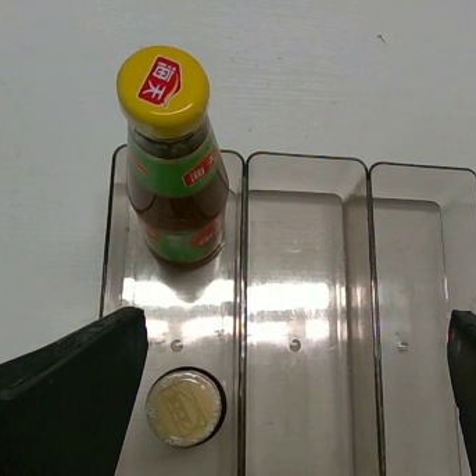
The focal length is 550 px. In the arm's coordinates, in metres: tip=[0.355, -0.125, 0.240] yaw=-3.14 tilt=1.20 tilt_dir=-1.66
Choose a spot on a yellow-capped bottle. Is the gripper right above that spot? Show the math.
Yellow-capped bottle: at (178, 185)
Where the gripper would land: (229, 383)
Gap right in the image ≈ -0.037 m
Gap up in the image ≈ 0.075 m
Image right, in the arm's axes = (cos(yaw), sin(yaw)) = (cos(-3.14), sin(-3.14)) = (-1.000, -0.002)
Image up, in the arm's axes = (-sin(yaw), cos(yaw)) = (0.002, -1.000)
Move = gap right × image right + gap up × image up = -0.037 × (-1.000, -0.002) + 0.075 × (0.002, -1.000) = (0.037, -0.075) m
New position = tip + move = (0.355, -0.125) + (0.037, -0.075) = (0.392, -0.200) m
Distance to move = √(0.037² + (-0.075)²) = 0.084 m
Lined up (within 0.02 m)? 0.084 ≥ 0.02, so no
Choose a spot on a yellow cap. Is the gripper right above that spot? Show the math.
Yellow cap: at (163, 83)
Where the gripper would land: (229, 383)
Gap right in the image ≈ -0.043 m
Gap up in the image ≈ 0.090 m
Image right, in the arm's axes = (cos(yaw), sin(yaw)) = (cos(-3.14), sin(-3.14)) = (-1.000, -0.002)
Image up, in the arm's axes = (-sin(yaw), cos(yaw)) = (0.002, -1.000)
Move = gap right × image right + gap up × image up = -0.043 × (-1.000, -0.002) + 0.090 × (0.002, -1.000) = (0.043, -0.090) m
New position = tip + move = (0.355, -0.125) + (0.043, -0.090) = (0.398, -0.215) m
Distance to move = √(0.043² + (-0.090)²) = 0.100 m
Lined up (within 0.02 m)? 0.100 ≥ 0.02, so no
